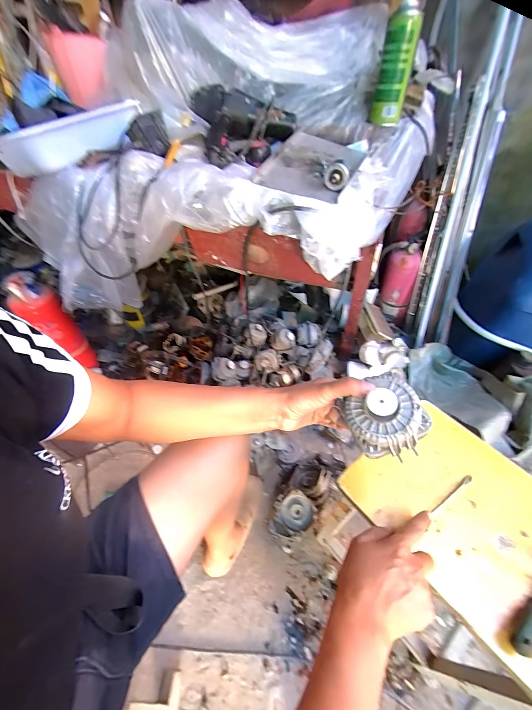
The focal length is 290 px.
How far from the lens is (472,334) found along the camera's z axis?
0.942m

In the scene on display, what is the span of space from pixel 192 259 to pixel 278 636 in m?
1.138

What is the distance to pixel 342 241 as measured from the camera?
507mm

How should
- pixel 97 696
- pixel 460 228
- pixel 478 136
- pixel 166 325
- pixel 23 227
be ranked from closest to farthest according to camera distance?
pixel 97 696 → pixel 23 227 → pixel 478 136 → pixel 460 228 → pixel 166 325

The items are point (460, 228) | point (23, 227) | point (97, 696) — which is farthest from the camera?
point (460, 228)

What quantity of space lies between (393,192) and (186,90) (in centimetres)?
54.3

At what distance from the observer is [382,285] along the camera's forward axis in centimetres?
113.7

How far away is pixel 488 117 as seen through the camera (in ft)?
2.614

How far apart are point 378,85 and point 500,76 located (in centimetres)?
42.8

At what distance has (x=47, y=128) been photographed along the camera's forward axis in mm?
605

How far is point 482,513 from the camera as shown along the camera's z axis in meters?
0.398

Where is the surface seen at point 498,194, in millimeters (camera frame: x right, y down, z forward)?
(853, -584, 1071)

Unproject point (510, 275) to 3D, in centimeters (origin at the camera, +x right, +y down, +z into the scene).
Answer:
(72.8, -23.3, 86.4)

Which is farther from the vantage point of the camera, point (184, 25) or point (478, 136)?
point (478, 136)

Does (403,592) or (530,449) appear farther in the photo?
(530,449)

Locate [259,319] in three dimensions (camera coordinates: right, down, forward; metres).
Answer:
(-0.028, -0.147, 1.236)

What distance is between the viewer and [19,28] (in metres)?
0.853

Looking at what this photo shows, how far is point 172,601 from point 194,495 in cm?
14.0

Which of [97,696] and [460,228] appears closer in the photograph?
[97,696]

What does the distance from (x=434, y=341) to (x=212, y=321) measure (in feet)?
2.911

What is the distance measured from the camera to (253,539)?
76.3 centimetres

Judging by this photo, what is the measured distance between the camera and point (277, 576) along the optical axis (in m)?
0.702

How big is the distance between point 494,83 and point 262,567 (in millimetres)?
1340
